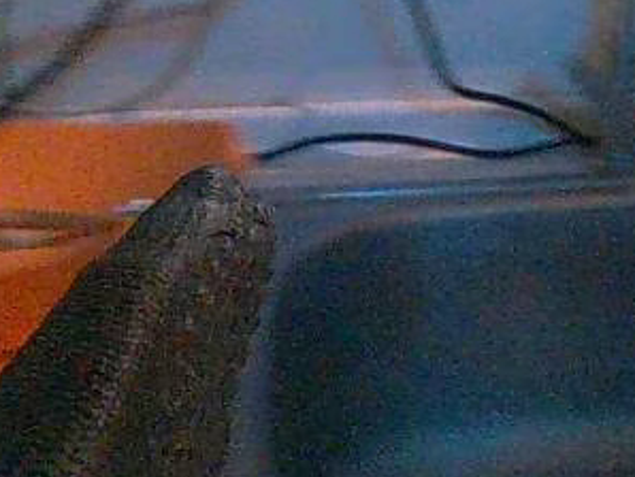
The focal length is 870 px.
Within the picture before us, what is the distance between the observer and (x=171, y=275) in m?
0.078

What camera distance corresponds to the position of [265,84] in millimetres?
555

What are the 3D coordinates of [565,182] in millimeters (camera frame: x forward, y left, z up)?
(525, -155, 35)

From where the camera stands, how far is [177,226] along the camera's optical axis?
0.086 m

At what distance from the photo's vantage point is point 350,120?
563mm

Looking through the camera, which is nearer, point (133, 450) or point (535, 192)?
point (133, 450)

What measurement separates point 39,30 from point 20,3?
0.018 meters

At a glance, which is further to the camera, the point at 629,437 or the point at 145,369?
the point at 629,437

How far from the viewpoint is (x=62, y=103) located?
549 mm

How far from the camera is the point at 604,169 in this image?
1.755 feet

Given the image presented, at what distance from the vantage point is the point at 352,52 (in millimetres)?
547

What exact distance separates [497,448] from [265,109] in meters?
0.258

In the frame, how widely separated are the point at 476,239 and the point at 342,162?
10.7 cm

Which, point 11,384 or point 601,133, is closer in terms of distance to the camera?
point 11,384

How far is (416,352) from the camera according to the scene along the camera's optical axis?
0.515m

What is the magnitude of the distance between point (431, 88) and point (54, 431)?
1.682 ft

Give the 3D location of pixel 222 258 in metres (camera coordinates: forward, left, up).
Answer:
(0.090, 0.009, -0.002)

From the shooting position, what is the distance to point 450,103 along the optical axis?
55.9 centimetres

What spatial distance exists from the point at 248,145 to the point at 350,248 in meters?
0.122

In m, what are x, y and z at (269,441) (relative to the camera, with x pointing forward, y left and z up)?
(0.311, 0.015, -0.069)

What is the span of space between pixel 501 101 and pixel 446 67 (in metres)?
0.043
